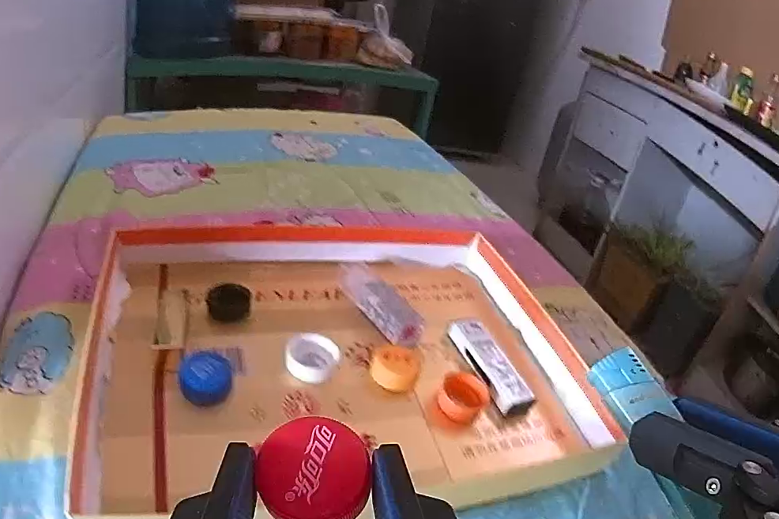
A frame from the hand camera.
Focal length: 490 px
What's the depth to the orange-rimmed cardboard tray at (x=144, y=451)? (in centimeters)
The orange-rimmed cardboard tray at (x=144, y=451) sits about 23.1 centimeters away.

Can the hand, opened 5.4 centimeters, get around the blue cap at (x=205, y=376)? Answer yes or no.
Yes

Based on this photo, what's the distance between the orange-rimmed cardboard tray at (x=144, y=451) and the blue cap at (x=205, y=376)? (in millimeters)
Estimated: 52 millimeters.

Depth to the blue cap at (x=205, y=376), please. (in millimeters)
254 millimeters from the camera.

